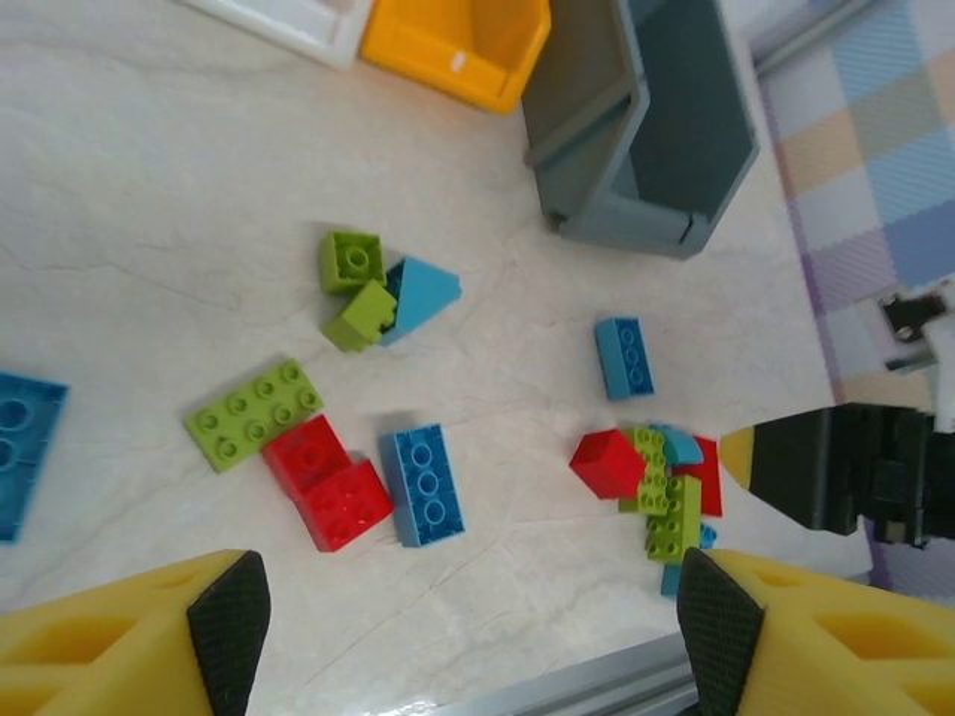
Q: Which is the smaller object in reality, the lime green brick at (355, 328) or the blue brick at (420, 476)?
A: the lime green brick
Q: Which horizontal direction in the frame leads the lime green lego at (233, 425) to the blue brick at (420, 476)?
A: right
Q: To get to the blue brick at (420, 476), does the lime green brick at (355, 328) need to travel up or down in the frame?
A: down
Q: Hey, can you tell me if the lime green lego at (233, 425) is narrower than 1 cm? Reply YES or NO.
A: NO
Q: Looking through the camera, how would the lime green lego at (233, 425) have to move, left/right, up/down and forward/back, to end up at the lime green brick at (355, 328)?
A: right 5 cm, then up 5 cm, then forward 3 cm
